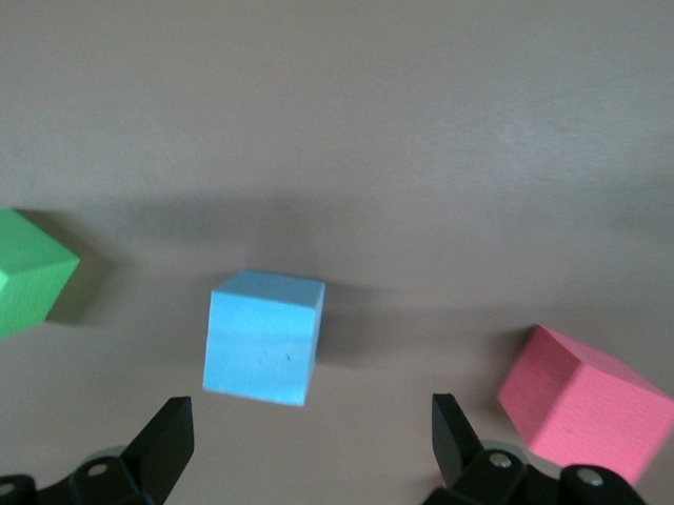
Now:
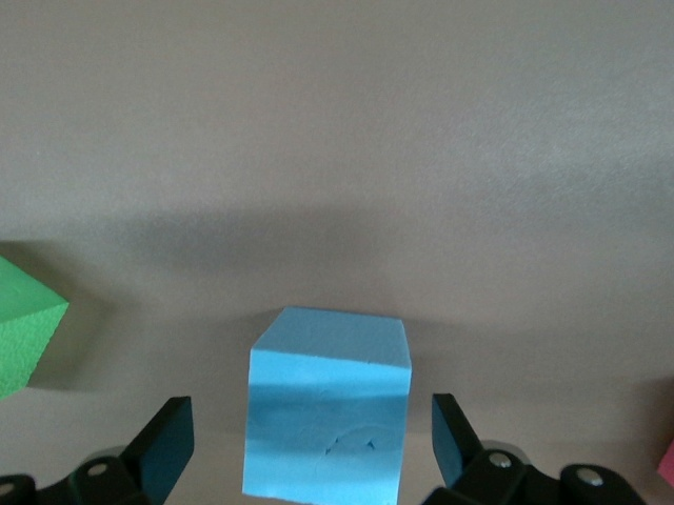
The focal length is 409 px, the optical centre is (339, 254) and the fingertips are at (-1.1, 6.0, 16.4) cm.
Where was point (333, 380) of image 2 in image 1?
[265, 315]
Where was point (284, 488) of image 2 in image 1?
[230, 385]
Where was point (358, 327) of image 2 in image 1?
[290, 285]
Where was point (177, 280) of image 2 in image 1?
[163, 246]
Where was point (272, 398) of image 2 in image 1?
[224, 324]
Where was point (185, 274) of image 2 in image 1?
[169, 242]
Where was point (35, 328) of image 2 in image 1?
[54, 277]
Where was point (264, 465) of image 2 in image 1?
[217, 369]
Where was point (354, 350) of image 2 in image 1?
[283, 297]
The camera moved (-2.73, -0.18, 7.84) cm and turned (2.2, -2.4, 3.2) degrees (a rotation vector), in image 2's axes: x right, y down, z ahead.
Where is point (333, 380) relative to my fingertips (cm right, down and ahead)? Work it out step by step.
In image 1: (265, 315)
Lens distortion: small
Corrected for the turn = (265, 315) rotated by (-2.2, 2.4, -3.2) degrees = (286, 334)
Disparity in x = 286 - 333 = -47 px
Pixels from centre = 286 - 339 = -53 px
Depth = (focal length × move right - pixels from centre × move ahead) / disparity = (409 × (-2.73) - (-53) × 7.84) / (-47) = (-1116.57 - (-415.52)) / (-47) = -701.05 / (-47) = 14.9 cm
Right of the camera = (x - centre x) × depth / focal length = (333 - 339) × 14.9 / 409 = -0.2 cm
Down from the camera = (y - centre y) × depth / focal length = (380 - 254) × 14.9 / 409 = 4.6 cm
Offset = (right, down, depth) - fingertips = (-0.2, 4.6, 14.9) - (-1.1, 6.0, 16.4) = (0.9, -1.4, -1.5) cm
Between the fingers? maybe
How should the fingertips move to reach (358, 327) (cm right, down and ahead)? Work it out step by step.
In image 1: (290, 285)
Lens distortion: small
Corrected for the turn = (290, 285) rotated by (-2.2, 2.4, -3.2) degrees = (309, 303)
Disparity in x = 309 - 358 = -49 px
Pixels from centre = 309 - 339 = -30 px
Depth = (focal length × move right - pixels from centre × move ahead) / disparity = (409 × (-2.73) - (-30) × 7.84) / (-49) = (-1116.57 - (-235.2)) / (-49) = -881.37 / (-49) = 18.0 cm
Right of the camera = (x - centre x) × depth / focal length = (358 - 339) × 18.0 / 409 = 0.8 cm
Down from the camera = (y - centre y) × depth / focal length = (327 - 254) × 18.0 / 409 = 3.2 cm
Offset = (right, down, depth) - fingertips = (0.8, 3.2, 18.0) - (-1.1, 6.0, 16.4) = (1.9, -2.8, 1.6) cm
Between the fingers? no
